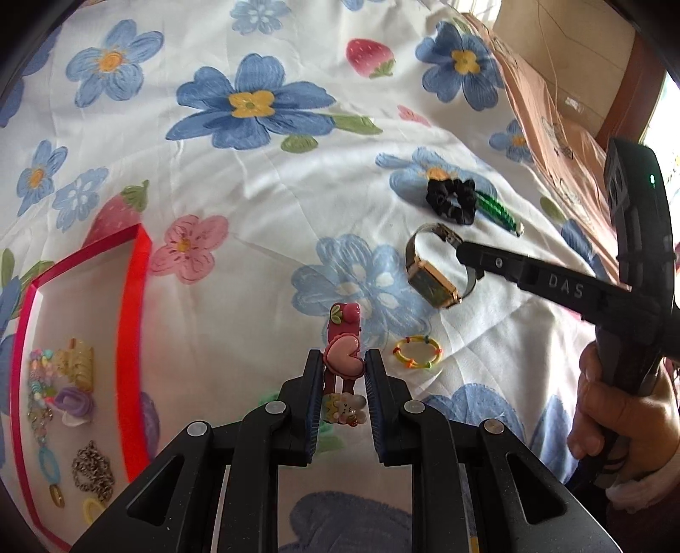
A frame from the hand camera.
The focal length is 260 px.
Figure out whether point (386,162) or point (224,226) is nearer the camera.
Point (224,226)
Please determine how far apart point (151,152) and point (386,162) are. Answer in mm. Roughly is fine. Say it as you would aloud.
Three hundred thirty-four millimetres
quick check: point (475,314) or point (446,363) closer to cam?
Point (446,363)
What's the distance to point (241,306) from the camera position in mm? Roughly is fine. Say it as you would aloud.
One hundred seventy-nine millimetres
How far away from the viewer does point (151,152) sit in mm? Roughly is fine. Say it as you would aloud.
Two hundred fifty-six millimetres
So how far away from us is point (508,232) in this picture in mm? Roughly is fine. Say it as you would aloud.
Two hundred sixty-eight millimetres
